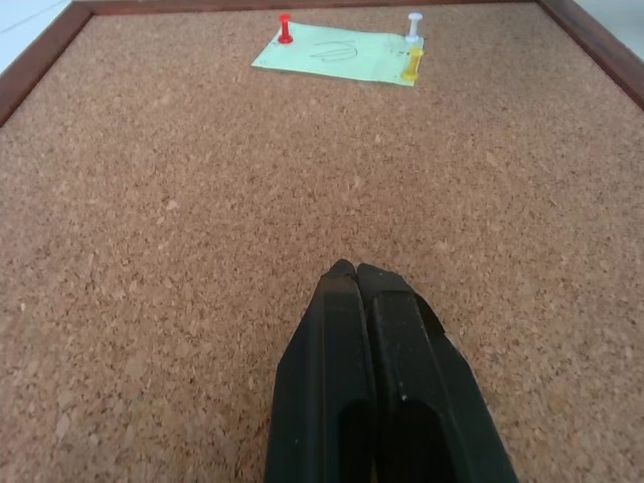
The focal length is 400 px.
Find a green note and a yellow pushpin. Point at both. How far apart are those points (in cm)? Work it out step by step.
Green note: pixel (325, 50), depth ~ 19.2 cm
Yellow pushpin: pixel (410, 74), depth ~ 17.6 cm
Difference in the image plane ~ 4.2 cm
Depth difference = 19.2 - 17.6 = 1.6 cm
Total distance = sqrt(difference in the image plane**2 + depth difference**2) = sqrt(4.2**2 + 1.6**2) = 4.5 cm
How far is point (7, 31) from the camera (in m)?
0.24
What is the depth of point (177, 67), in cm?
18.4
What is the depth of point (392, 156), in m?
0.14
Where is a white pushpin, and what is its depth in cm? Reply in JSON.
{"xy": [415, 15], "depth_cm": 19.2}
